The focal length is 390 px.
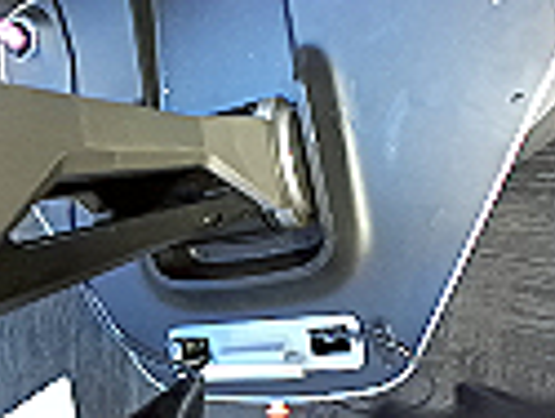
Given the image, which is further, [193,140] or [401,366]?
[401,366]

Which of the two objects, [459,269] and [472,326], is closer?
[459,269]

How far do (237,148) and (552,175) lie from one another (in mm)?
529

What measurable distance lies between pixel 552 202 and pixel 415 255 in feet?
1.157

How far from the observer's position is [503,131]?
355mm

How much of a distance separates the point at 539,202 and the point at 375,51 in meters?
0.393

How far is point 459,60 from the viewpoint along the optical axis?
1.198ft

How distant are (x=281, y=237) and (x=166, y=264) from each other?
142 mm

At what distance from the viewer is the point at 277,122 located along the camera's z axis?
1.113 ft

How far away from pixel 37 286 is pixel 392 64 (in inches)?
14.09

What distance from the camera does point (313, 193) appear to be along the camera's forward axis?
390 millimetres

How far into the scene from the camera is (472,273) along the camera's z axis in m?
0.638

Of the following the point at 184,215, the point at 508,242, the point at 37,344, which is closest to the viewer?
the point at 184,215

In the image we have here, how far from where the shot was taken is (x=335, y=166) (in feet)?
1.314

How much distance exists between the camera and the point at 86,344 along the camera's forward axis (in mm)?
984

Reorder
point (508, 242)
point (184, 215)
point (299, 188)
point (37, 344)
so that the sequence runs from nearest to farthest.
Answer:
point (184, 215)
point (299, 188)
point (508, 242)
point (37, 344)

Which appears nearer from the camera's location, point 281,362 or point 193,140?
point 193,140

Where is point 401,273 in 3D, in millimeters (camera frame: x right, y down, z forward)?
(122, 64, 386)

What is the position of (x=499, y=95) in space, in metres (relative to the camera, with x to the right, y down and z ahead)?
(0.200, -0.102, 0.356)

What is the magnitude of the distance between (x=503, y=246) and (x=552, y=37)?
366 mm

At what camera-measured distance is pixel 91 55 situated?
496 millimetres

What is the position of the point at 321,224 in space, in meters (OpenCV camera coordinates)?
(0.044, 0.016, 0.392)

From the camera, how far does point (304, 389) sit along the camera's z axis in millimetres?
426
